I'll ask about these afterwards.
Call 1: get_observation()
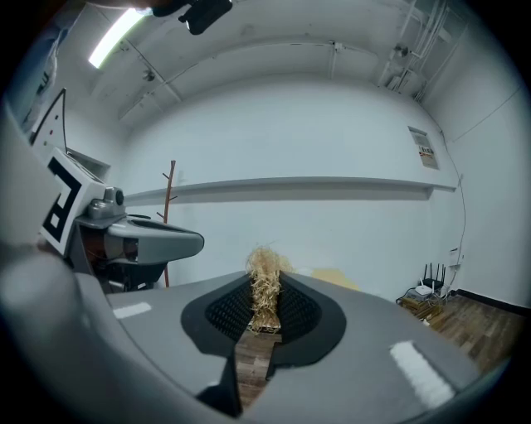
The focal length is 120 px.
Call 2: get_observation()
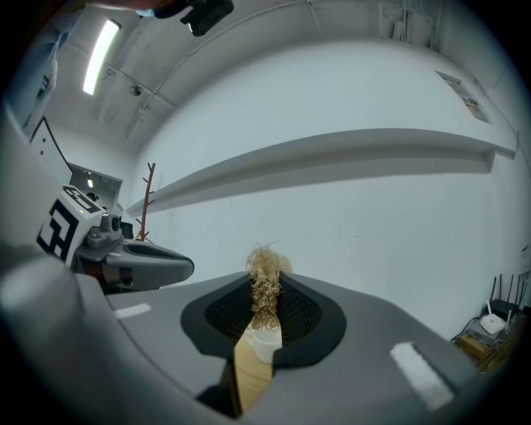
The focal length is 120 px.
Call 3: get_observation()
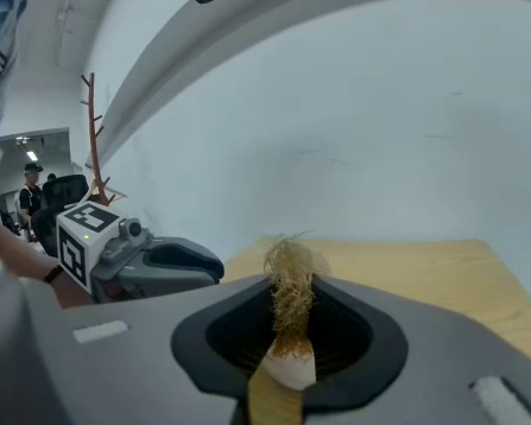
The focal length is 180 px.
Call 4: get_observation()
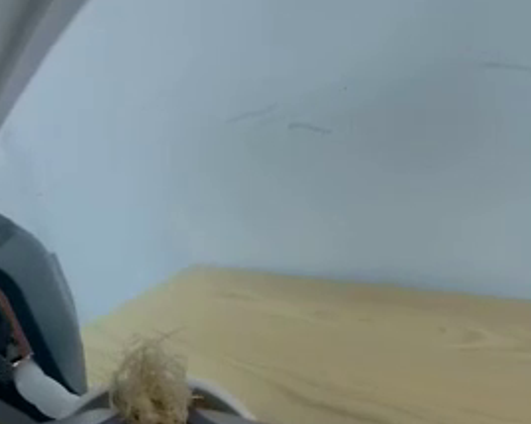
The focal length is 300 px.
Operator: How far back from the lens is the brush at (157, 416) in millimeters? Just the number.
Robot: 76
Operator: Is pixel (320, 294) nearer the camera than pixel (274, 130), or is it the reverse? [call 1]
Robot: pixel (320, 294)
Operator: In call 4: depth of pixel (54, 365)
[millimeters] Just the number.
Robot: 109
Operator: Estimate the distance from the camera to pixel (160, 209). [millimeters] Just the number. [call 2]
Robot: 1177
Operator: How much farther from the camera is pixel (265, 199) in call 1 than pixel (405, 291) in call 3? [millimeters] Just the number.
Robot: 870
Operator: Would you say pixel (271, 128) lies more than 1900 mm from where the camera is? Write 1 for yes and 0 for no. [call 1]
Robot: 0
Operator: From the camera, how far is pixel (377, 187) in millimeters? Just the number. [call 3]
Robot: 349
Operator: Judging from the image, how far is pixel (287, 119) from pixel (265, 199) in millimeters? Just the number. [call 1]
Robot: 799
